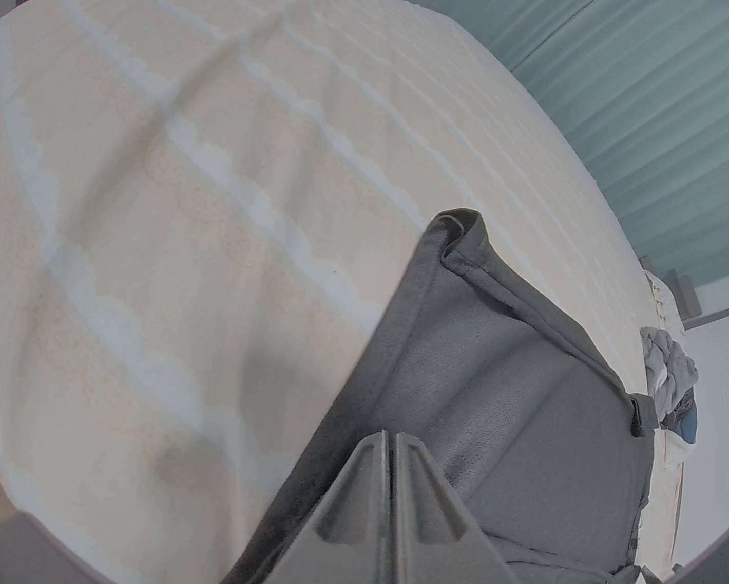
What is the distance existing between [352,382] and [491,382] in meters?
0.084

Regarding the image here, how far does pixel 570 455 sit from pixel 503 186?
0.267m

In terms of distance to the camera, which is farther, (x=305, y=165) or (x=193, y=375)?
(x=305, y=165)

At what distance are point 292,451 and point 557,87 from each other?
160.0 cm

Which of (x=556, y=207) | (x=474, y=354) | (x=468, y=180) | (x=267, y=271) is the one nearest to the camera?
(x=267, y=271)

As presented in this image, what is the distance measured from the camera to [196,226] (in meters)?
0.101

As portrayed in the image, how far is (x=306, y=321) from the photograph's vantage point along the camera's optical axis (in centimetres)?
11.1

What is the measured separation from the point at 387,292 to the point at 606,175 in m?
1.604

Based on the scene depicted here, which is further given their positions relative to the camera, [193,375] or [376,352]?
[376,352]

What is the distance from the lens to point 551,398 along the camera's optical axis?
0.162 m

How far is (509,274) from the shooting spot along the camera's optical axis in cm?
16.4

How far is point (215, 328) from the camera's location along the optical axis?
9.3cm

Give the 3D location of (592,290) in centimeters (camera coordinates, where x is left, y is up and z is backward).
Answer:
(-33.8, 0.6, -31.4)

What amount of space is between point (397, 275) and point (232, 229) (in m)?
0.084

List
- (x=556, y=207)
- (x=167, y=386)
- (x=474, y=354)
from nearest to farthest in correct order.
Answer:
1. (x=167, y=386)
2. (x=474, y=354)
3. (x=556, y=207)

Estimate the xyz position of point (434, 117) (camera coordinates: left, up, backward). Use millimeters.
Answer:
(-67, 176, -236)

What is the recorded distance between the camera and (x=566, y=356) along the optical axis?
198mm

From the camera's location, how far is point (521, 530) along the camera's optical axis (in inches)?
4.17

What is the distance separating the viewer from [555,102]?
93.1cm

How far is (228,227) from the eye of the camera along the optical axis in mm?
107

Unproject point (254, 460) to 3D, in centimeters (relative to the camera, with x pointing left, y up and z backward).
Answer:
(4.1, -6.0, -8.2)

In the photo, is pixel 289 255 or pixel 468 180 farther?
pixel 468 180

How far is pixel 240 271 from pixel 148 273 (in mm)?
36
